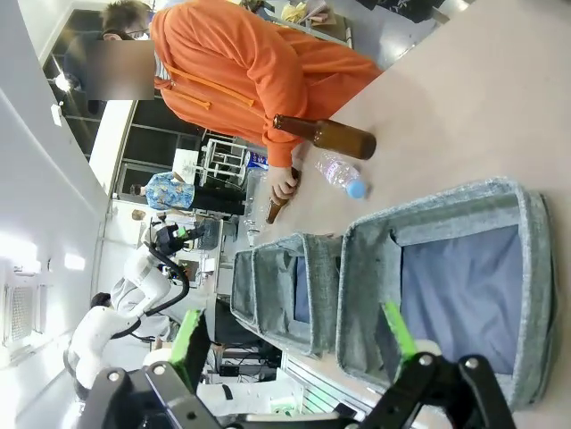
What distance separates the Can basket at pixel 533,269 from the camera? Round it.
Around 20 cm.
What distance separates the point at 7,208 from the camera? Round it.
Around 195 cm.
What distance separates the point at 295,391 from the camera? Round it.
Around 97 cm.
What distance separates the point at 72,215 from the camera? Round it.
Around 371 cm.
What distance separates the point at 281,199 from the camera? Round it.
Around 96 cm.
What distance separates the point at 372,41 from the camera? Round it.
Around 199 cm.
